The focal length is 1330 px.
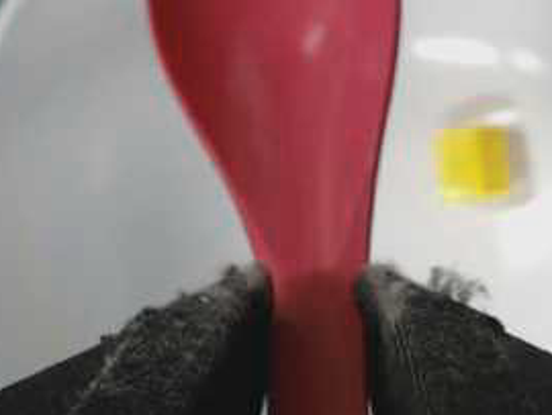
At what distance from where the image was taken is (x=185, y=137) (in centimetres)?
27.6

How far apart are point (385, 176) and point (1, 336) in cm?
9.0

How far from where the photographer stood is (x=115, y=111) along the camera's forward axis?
0.266 metres

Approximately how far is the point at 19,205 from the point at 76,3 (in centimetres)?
4.0

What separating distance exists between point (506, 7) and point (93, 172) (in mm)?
90

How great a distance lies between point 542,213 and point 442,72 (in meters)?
0.036

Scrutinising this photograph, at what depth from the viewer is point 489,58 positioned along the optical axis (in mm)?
277

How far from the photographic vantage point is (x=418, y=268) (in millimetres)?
281

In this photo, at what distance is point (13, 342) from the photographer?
24.1 centimetres

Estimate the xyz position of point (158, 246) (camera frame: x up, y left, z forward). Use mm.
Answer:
(-8, 24, 274)

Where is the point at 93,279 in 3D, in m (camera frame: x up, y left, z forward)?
(-0.014, 0.036, 0.261)

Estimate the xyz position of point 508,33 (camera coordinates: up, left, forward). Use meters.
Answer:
(0.036, -0.048, 0.274)

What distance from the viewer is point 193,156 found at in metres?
0.277

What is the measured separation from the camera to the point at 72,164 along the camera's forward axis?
260mm

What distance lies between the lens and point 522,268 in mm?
277

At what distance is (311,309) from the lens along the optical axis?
0.538 ft
